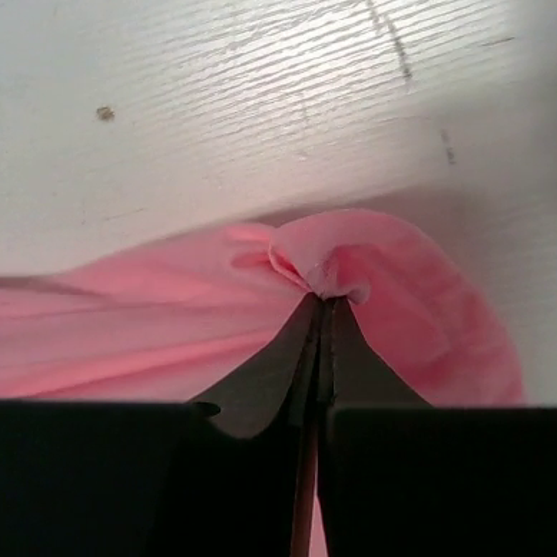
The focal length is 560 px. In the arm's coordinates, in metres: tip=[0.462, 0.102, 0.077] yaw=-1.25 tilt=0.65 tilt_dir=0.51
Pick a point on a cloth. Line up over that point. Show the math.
Cloth: at (156, 320)
Where the gripper would land: (351, 259)
Gap right in the image ≈ -0.079 m
Gap up in the image ≈ -0.031 m
Image right, in the arm's axes = (cos(yaw), sin(yaw)) = (cos(-1.25), sin(-1.25)) = (0.315, -0.949)
Image up, in the arm's axes = (-sin(yaw), cos(yaw)) = (0.949, 0.315)
Move = gap right × image right + gap up × image up = -0.079 × (0.315, -0.949) + (-0.031) × (0.949, 0.315) = (-0.054, 0.065) m
Goal = tip + move = (0.462, 0.102) + (-0.054, 0.065) = (0.408, 0.167) m
Distance to move = √((-0.054)² + 0.065²) = 0.085 m
Lined up already (within 0.02 m)? 0.085 ≥ 0.02, so no
